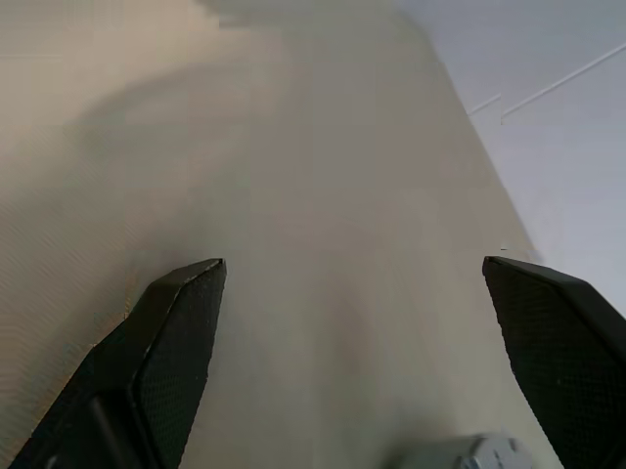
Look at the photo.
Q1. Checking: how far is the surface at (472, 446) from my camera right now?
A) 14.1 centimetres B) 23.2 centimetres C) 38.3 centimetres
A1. A

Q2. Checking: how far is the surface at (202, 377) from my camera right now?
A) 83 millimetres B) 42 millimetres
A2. A

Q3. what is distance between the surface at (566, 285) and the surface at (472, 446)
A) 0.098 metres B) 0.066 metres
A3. A

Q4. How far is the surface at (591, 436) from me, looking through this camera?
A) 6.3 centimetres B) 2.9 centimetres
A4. A

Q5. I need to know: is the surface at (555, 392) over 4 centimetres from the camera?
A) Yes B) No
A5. A

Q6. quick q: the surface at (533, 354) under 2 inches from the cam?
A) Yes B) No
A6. B

